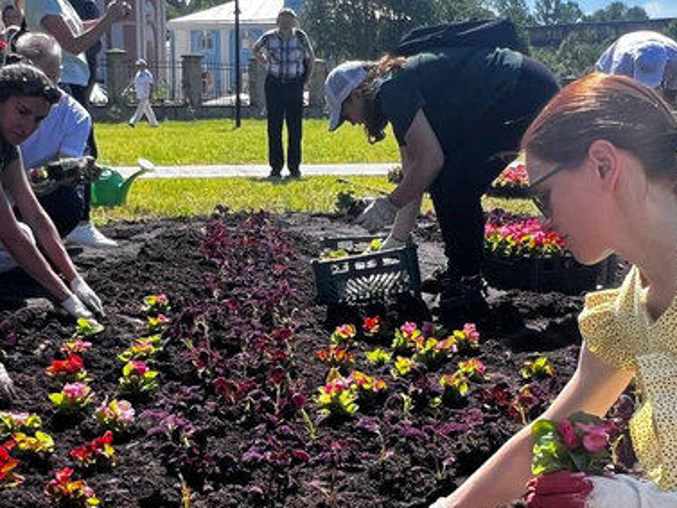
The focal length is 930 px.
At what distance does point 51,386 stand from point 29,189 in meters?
1.16

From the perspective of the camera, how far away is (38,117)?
4231 mm

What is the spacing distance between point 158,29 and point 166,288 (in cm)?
4418

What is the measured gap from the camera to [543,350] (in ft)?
13.6

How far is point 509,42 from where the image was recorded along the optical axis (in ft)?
16.3

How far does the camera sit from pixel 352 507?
2524 mm

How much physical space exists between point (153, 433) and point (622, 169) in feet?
6.41

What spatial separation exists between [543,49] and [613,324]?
63.1 m

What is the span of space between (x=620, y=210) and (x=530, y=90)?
3.11 metres

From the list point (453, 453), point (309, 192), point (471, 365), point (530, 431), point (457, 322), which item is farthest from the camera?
point (309, 192)

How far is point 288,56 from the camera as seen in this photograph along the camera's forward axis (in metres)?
10.7

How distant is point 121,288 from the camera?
5064mm

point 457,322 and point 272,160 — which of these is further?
point 272,160

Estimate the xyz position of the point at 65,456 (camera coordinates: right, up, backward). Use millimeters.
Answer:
(-880, -655, -2961)

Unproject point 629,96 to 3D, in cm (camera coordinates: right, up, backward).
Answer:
(51, 28, -163)

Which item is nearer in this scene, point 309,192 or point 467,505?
point 467,505

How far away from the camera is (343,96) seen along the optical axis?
14.7ft

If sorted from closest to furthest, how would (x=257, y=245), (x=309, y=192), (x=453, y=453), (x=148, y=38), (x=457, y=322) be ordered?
(x=453, y=453) < (x=457, y=322) < (x=257, y=245) < (x=309, y=192) < (x=148, y=38)

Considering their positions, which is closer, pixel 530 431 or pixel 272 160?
pixel 530 431

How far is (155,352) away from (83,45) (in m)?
3.45

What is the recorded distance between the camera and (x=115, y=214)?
25.4ft

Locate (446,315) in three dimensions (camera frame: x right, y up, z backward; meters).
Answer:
(0.55, -0.31, -4.68)

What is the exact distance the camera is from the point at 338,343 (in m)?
4.07
